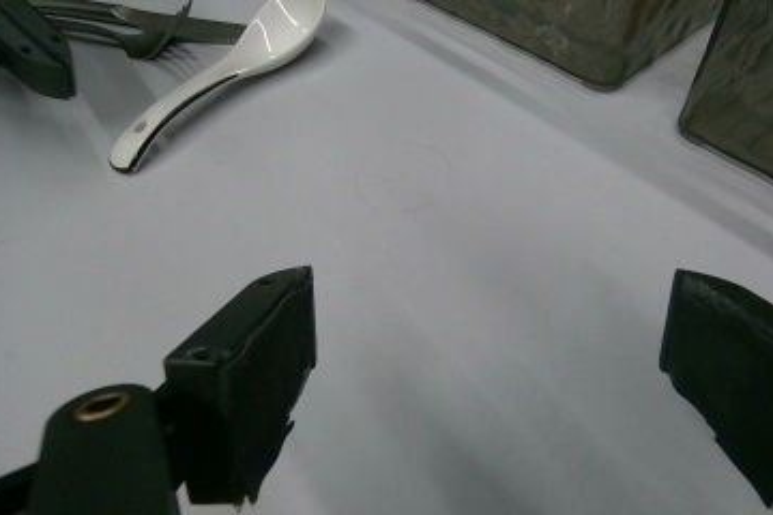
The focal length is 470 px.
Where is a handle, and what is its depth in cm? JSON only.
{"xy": [129, 146], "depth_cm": 20.2}
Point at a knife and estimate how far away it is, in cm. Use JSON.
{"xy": [200, 31], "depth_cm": 26.7}
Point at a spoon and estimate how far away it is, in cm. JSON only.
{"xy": [280, 33], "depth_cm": 24.4}
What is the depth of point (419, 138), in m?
0.201
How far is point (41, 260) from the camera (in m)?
0.180
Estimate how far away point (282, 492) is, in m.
0.124
